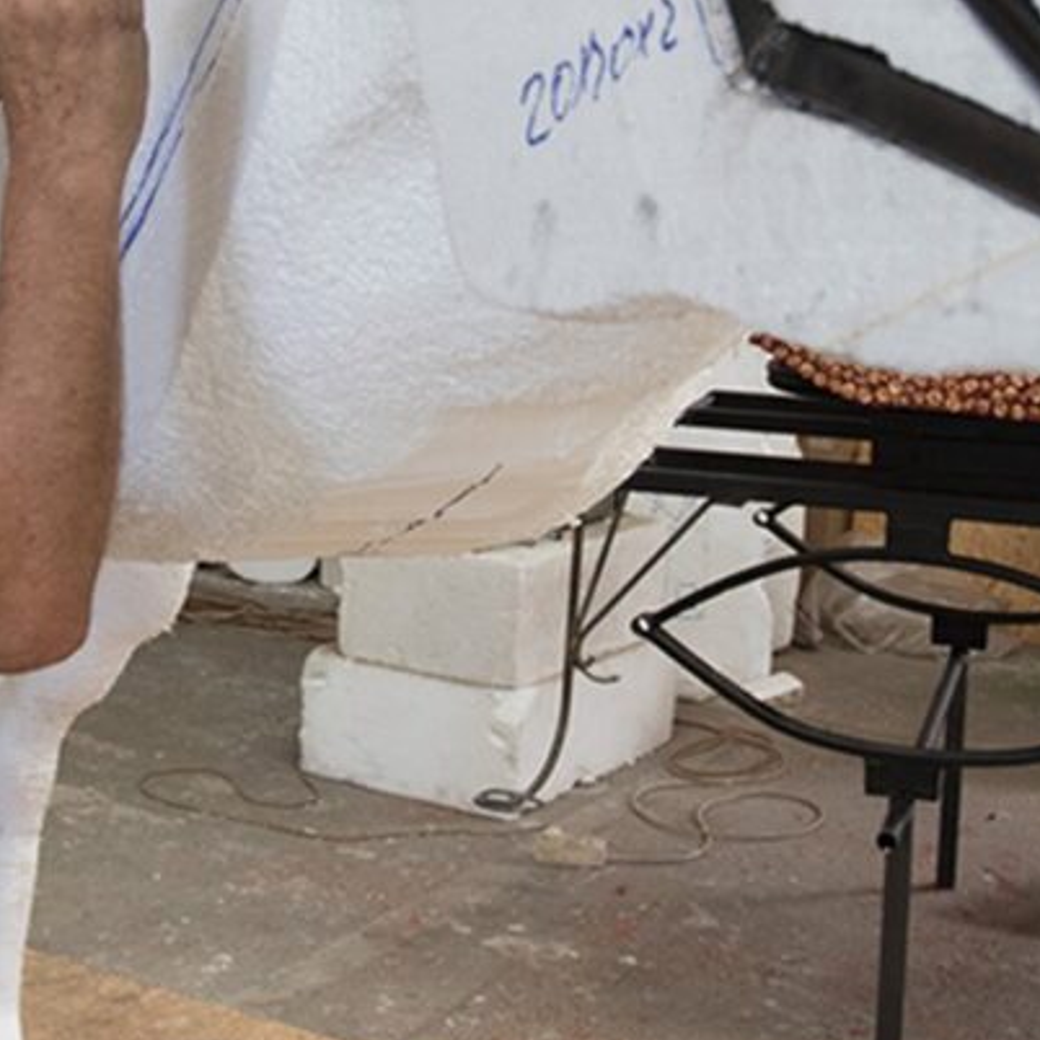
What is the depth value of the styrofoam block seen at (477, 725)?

4.46m

